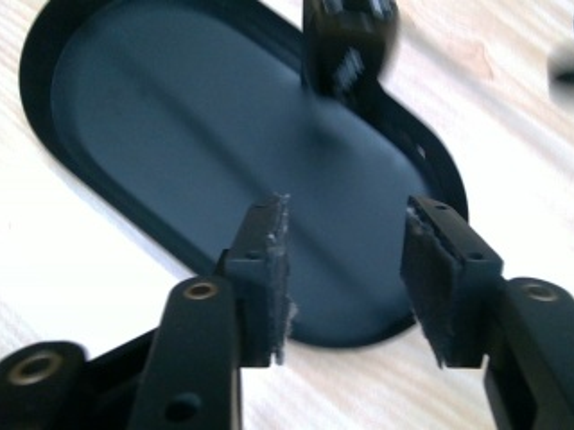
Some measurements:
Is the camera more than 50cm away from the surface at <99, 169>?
nope

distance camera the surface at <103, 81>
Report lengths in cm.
approximately 26.7cm

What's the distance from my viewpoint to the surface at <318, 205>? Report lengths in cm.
approximately 25.1cm

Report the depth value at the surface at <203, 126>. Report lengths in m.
approximately 0.261m

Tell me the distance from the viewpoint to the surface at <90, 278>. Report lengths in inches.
approximately 9.9in

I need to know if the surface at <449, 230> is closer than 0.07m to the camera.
nope

